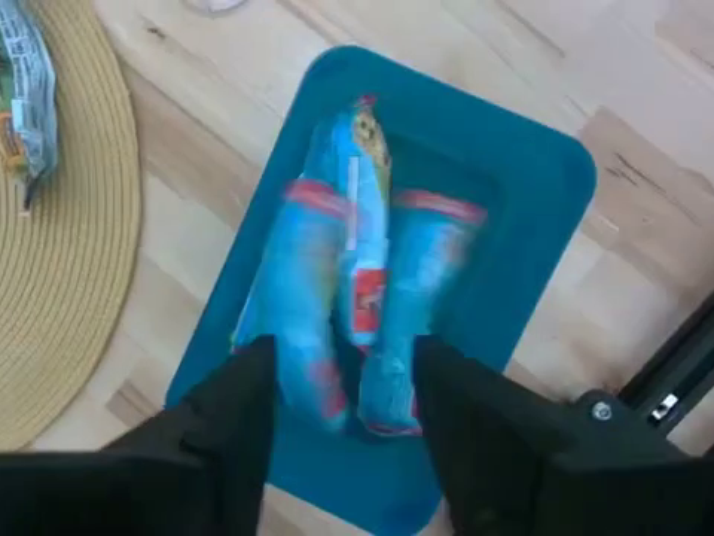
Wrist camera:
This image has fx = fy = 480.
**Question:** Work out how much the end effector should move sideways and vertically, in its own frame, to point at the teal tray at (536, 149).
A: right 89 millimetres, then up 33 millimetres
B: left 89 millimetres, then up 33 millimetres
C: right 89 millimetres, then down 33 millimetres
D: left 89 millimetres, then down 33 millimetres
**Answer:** A: right 89 millimetres, then up 33 millimetres

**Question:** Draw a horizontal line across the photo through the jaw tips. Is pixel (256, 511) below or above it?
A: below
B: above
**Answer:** A: below

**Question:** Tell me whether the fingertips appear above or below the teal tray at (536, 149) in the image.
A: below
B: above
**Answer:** A: below

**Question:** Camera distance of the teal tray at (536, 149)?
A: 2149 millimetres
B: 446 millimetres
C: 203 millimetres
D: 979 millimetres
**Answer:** C: 203 millimetres

